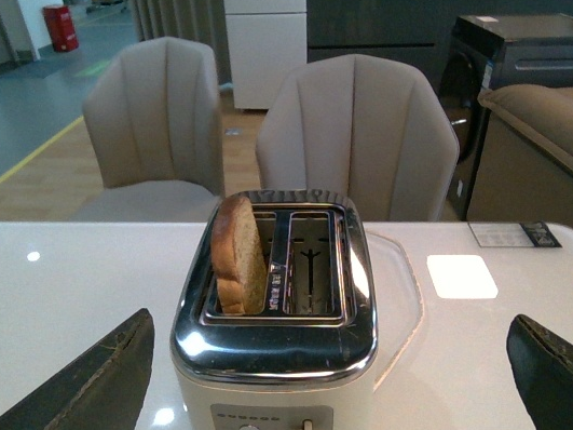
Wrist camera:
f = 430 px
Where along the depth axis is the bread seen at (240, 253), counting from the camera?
33.7 centimetres.

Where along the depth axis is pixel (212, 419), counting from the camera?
It's roughly 29.0 centimetres from the lens.

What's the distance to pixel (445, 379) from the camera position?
Roughly 47.6 centimetres from the viewpoint.

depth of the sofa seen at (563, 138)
That's 123.8 centimetres.

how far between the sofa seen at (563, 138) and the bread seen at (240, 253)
Around 126.2 centimetres, point to point.

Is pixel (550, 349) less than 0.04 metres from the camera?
no

